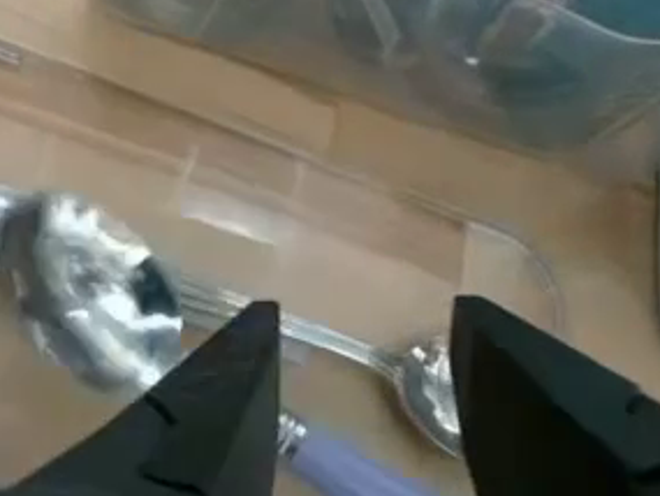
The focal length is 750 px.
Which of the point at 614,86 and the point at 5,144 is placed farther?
the point at 614,86

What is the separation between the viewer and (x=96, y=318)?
17.2cm

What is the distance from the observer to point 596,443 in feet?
0.219

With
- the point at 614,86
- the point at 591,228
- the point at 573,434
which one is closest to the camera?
the point at 573,434

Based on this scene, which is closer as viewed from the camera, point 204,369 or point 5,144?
point 204,369

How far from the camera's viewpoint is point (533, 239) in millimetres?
259

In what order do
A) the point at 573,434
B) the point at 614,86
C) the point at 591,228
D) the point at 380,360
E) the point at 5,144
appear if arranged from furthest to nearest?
the point at 591,228, the point at 614,86, the point at 380,360, the point at 5,144, the point at 573,434

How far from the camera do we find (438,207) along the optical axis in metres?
0.247

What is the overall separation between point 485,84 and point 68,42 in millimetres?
135

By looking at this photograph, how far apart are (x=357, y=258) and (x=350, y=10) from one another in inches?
3.01

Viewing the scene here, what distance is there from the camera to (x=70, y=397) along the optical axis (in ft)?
0.590

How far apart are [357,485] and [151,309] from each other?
67 mm

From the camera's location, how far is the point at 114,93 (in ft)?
0.698

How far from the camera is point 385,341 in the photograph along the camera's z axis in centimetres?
22.0

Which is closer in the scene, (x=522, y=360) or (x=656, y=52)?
(x=522, y=360)

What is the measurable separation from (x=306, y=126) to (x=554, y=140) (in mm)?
94

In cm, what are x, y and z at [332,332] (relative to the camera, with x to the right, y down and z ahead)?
(0.0, 2.3, 21.4)

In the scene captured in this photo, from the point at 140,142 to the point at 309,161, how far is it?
0.171 feet

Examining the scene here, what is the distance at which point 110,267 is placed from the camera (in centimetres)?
17.9

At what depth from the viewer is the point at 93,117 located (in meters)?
0.207

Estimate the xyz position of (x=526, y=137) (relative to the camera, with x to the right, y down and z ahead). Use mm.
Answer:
(70, -40, 269)

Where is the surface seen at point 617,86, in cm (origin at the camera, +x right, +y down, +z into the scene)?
(9.4, -5.3, 24.7)

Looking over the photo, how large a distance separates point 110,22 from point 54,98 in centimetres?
3.3
